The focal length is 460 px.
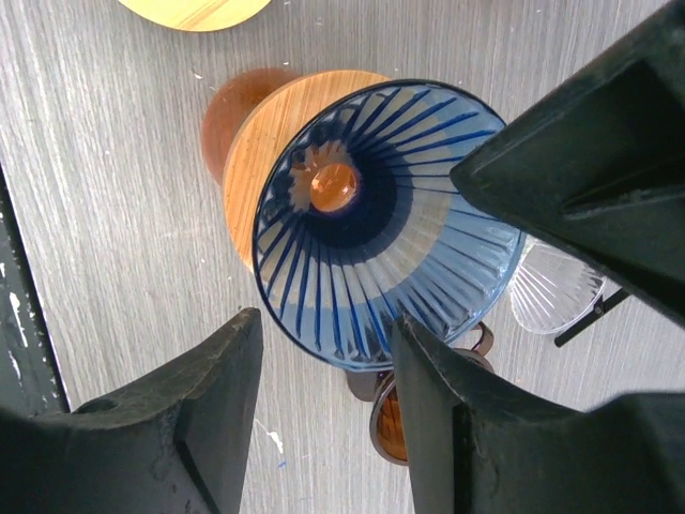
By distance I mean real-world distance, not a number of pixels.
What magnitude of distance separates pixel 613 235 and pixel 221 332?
9.3 centimetres

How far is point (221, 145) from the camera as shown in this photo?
0.302 metres

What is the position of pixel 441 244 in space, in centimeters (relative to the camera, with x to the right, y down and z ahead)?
(3.9, -0.5, 18.4)

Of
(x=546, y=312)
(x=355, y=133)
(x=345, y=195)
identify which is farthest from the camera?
(x=546, y=312)

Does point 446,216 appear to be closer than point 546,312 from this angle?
Yes

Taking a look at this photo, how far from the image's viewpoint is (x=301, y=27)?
0.294m

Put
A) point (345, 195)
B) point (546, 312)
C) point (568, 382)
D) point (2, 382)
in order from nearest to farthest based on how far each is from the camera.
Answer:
point (345, 195), point (2, 382), point (546, 312), point (568, 382)

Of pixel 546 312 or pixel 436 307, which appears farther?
pixel 546 312

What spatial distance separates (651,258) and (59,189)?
0.304 metres

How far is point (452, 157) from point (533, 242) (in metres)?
0.272

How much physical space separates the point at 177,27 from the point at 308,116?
13.0 centimetres

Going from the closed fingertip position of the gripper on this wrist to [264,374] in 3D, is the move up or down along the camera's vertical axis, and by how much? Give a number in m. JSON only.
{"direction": "down", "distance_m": 0.077}

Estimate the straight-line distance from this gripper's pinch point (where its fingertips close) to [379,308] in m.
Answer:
0.037

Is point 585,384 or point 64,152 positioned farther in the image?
point 585,384

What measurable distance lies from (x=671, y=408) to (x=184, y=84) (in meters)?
0.301

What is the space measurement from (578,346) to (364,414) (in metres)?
0.250

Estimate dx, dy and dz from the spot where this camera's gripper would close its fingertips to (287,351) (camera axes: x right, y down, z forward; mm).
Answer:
(-40, 58, 231)

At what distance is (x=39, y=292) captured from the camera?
0.979 feet

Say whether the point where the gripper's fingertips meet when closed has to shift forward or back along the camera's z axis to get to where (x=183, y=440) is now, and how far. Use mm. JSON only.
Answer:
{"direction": "back", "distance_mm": 78}

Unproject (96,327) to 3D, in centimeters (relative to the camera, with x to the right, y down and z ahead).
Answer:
(-17.2, 4.9, 32.0)

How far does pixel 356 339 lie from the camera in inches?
6.54

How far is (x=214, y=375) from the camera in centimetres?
9.0

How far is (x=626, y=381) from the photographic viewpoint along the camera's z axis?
558 mm

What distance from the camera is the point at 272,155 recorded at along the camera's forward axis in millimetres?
174

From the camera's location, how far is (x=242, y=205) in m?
0.176

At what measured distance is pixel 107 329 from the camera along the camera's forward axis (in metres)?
0.323

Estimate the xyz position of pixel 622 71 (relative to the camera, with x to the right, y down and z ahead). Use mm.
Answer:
(42, -28, 70)
